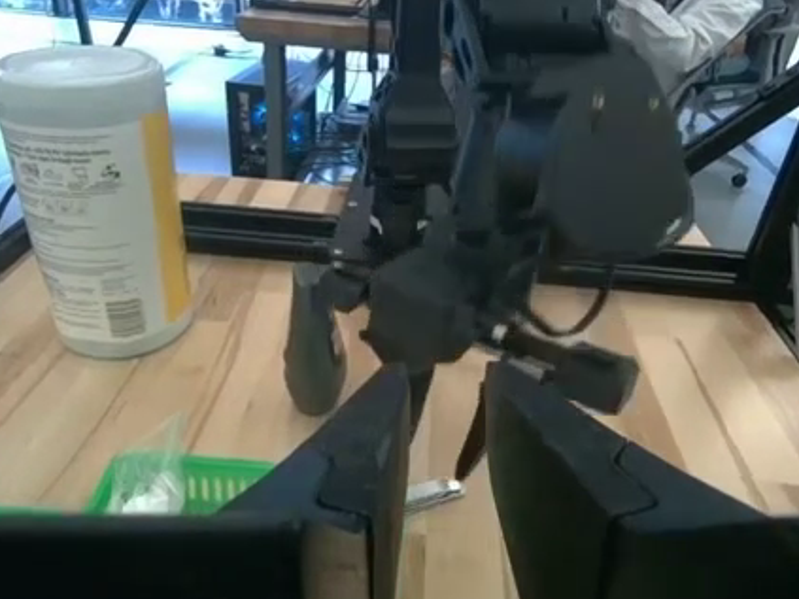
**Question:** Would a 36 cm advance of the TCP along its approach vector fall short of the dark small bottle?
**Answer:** no

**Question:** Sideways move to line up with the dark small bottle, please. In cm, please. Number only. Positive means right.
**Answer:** -7

